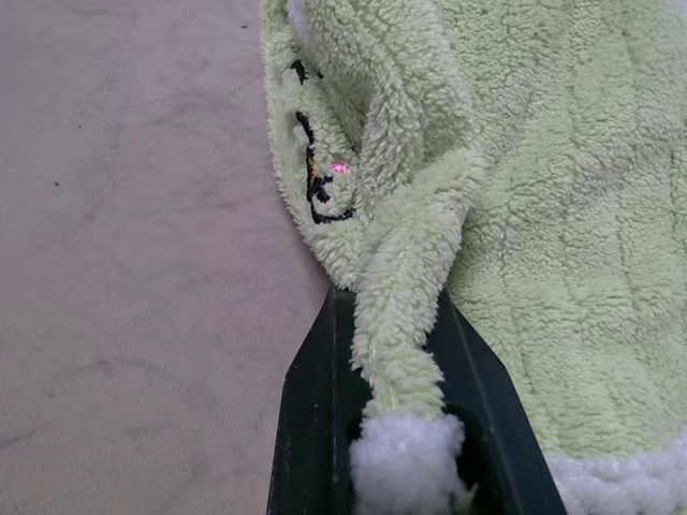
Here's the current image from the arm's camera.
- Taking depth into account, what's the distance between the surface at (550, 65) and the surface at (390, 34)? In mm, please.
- approx. 42 mm
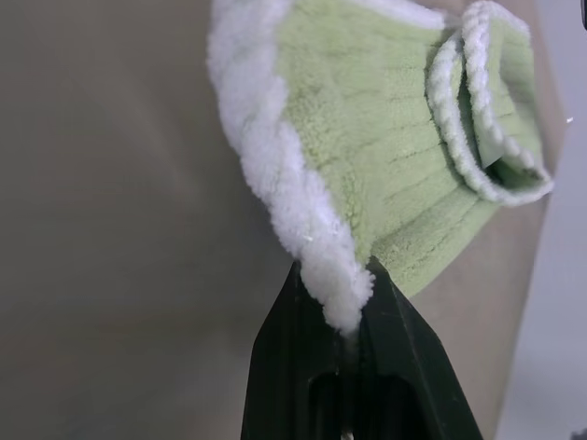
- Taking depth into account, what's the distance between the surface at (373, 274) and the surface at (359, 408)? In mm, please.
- approx. 24 mm
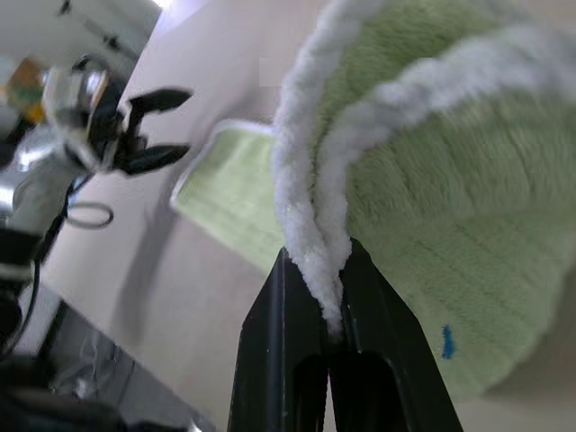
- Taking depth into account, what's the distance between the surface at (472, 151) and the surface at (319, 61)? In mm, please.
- approx. 47 mm
